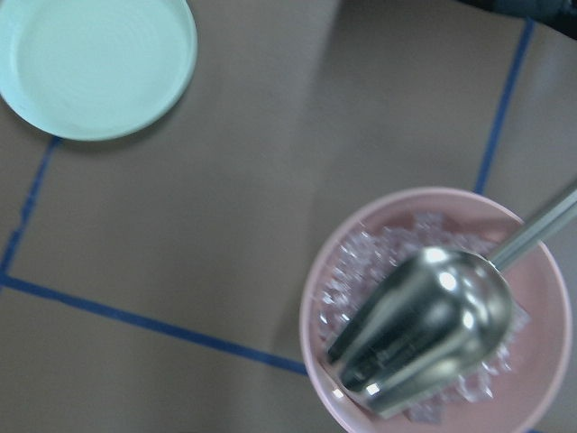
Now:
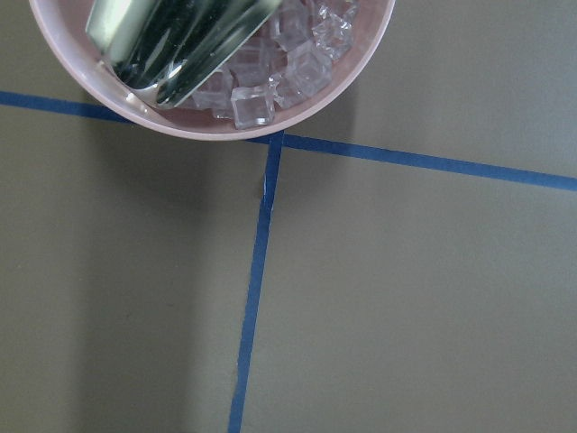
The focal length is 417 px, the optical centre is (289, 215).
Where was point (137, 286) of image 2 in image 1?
out of view
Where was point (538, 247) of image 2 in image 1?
out of view
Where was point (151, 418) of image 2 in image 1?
out of view
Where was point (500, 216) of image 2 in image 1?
out of view
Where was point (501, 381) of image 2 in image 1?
out of view
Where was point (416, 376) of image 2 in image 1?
out of view
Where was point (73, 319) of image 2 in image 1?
out of view
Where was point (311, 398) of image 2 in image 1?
out of view
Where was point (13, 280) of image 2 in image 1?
out of view
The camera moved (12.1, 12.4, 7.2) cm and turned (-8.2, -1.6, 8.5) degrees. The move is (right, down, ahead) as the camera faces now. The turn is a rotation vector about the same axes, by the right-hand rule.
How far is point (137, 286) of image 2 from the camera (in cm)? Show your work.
In image 1: out of view, so can't triangulate
Depth: about 32.4 cm
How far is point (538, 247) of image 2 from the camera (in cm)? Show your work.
In image 1: out of view, so can't triangulate
Depth: about 34.0 cm
